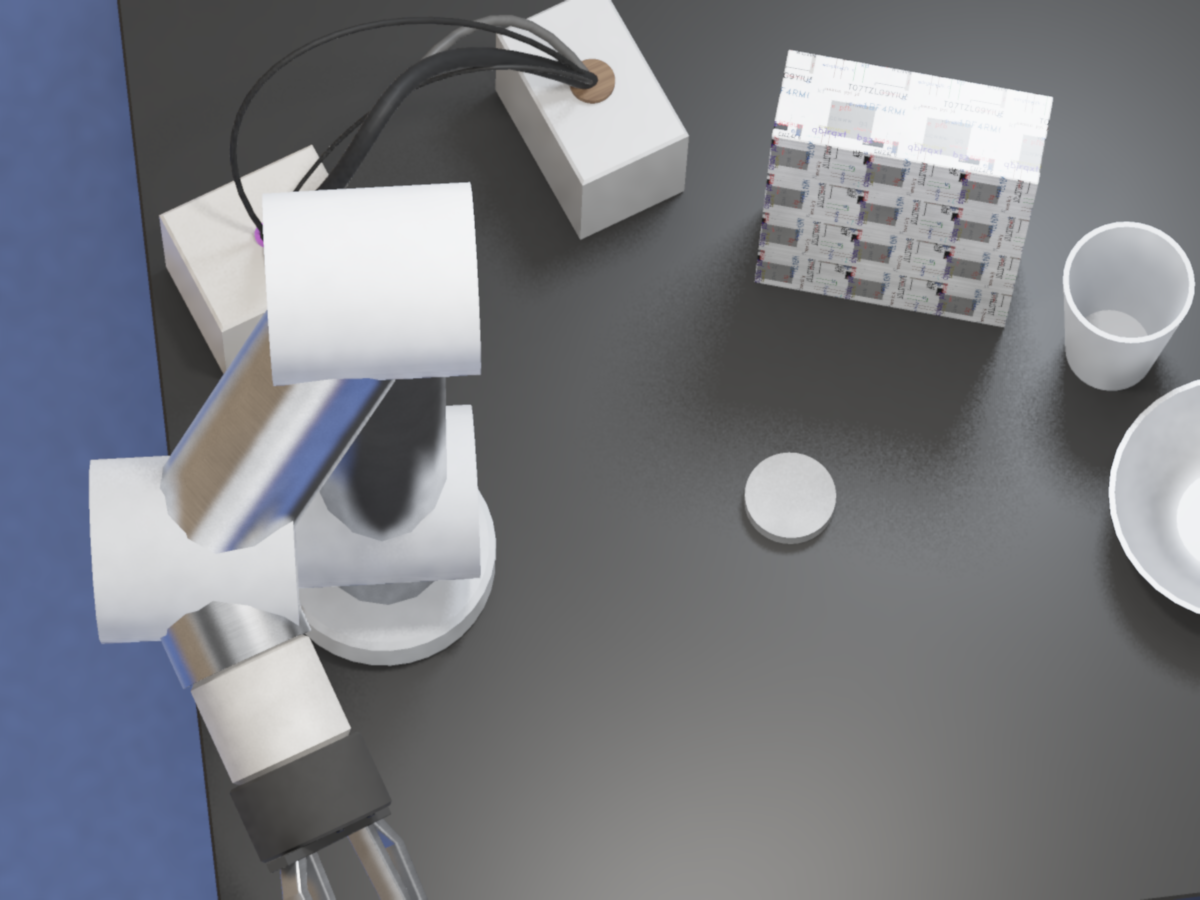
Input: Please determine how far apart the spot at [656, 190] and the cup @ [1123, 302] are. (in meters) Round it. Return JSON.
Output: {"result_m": 0.3}
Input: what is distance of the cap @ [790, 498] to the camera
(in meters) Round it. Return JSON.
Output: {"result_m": 3.3}
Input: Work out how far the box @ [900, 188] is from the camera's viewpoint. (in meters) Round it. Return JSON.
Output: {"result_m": 3.2}
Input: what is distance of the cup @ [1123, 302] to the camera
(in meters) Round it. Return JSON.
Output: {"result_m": 3.4}
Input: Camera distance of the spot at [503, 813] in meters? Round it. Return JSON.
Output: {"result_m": 3.3}
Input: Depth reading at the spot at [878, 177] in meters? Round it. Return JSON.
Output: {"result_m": 3.2}
